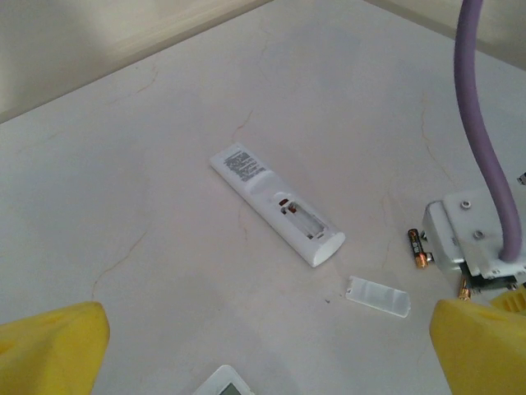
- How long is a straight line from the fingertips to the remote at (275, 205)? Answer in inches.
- Roughly 10.2 inches.
